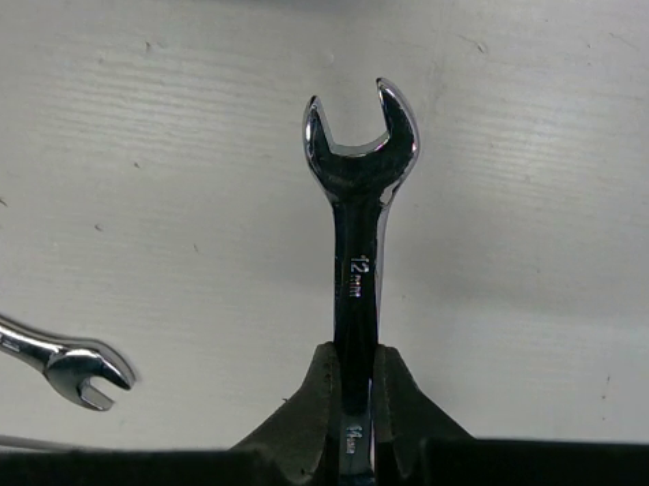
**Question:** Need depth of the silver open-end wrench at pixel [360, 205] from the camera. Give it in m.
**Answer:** About 0.120 meters

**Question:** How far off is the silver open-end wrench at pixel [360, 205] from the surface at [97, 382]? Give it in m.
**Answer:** About 0.150 meters

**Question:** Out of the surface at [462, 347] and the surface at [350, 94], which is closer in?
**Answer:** The surface at [350, 94]

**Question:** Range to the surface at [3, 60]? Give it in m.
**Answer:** About 0.162 meters

